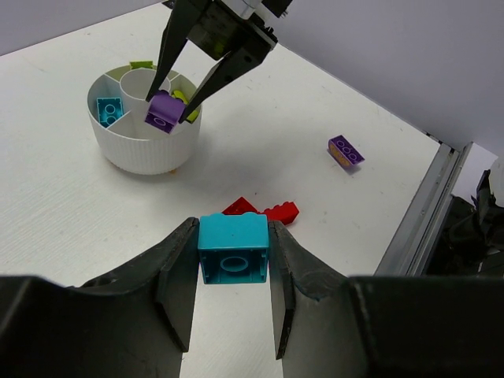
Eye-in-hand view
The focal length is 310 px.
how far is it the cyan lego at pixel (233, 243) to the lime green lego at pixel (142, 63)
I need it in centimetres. 38.7 centimetres.
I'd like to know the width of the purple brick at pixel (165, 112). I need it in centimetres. 3.1 centimetres.
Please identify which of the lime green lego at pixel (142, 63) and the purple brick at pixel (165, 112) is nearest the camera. The purple brick.
